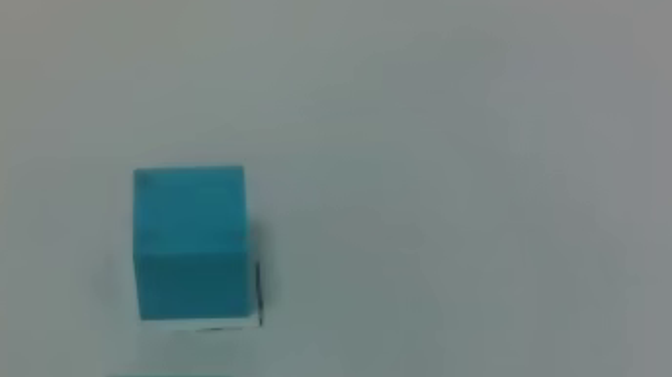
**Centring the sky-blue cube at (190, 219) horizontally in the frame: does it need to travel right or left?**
Right.

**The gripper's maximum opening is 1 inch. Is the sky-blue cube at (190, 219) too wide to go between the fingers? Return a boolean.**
True

